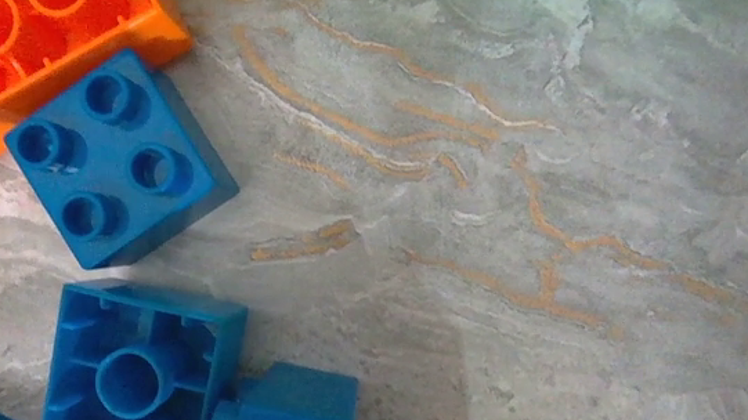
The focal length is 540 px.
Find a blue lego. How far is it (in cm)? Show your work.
Position in the image: (145, 358)
Endpoints: (50, 376), (216, 404)
Size in pixels = sqrt((216 - 50)**2 + (404 - 376)**2) = 168 px
Actual size ~ 3.3 cm
Depth = focal length * actual size / size in pixels = 540 * 3.3 / 168 = 10.6 cm
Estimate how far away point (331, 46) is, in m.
0.117
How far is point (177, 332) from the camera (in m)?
0.109
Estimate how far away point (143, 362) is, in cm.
10.5
